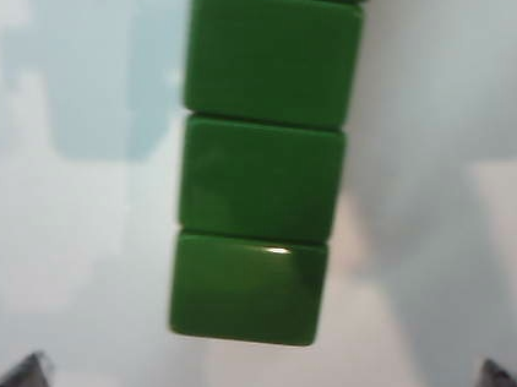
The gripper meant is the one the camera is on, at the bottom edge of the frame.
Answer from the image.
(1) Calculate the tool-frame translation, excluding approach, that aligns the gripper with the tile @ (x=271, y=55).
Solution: 2 millimetres left, 34 millimetres up.
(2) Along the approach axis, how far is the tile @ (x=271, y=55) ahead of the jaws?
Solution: 71 millimetres.
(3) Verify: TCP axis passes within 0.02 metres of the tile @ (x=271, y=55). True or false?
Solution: False.
